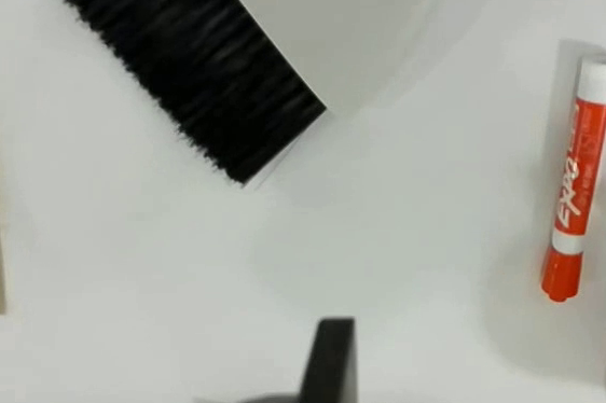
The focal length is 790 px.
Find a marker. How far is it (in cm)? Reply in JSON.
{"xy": [601, 68], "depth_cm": 33.5}
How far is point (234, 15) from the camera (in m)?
0.32
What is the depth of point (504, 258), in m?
0.39
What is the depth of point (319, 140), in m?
0.36
